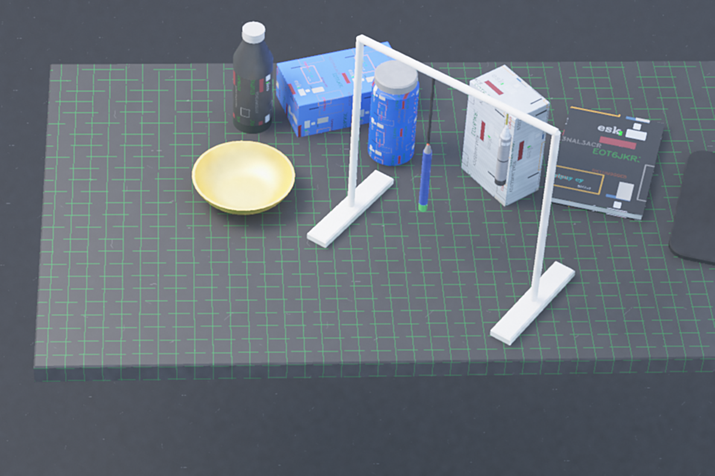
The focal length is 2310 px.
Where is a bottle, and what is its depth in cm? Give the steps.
Pixel: (252, 82)
Edges: (233, 78), (272, 78)
Size in pixels = 272 - 233 = 39 px
Actual size ≈ 5.3 cm
Depth = focal length * actual size / size in pixels = 2310 * 5.3 / 39 = 313.9 cm
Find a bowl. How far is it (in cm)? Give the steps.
Pixel: (243, 177)
Edges: (193, 178), (293, 178)
Size in pixels = 293 - 193 = 100 px
Actual size ≈ 13.7 cm
Depth = focal length * actual size / size in pixels = 2310 * 13.7 / 100 = 316.5 cm
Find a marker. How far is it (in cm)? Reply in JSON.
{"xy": [503, 157], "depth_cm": 289.5}
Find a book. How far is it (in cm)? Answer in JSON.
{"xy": [606, 162], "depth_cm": 322.5}
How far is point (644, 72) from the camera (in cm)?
338.6
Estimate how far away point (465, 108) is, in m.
3.311
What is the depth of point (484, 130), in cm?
313.0
